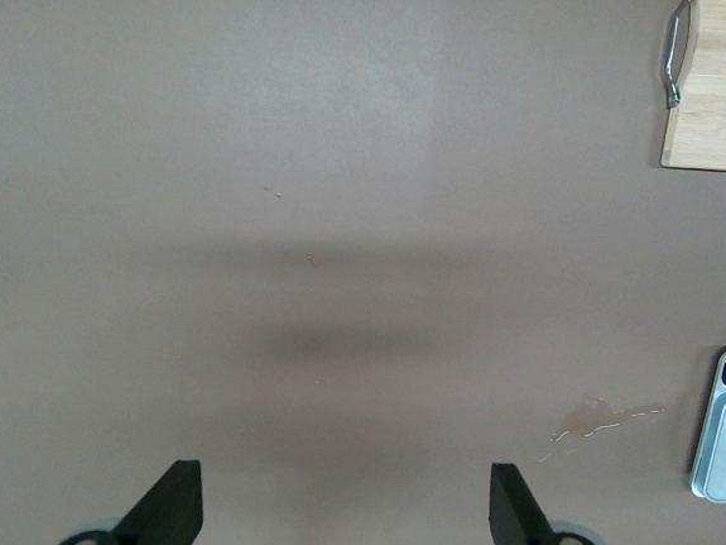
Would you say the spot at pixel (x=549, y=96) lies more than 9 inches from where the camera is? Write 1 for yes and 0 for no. 1
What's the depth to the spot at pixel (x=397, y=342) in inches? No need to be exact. About 22 inches.
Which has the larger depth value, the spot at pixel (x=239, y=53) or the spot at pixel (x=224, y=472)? The spot at pixel (x=224, y=472).
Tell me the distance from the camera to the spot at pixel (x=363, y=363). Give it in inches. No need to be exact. About 22 inches.
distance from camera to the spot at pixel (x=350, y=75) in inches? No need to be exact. About 19 inches.
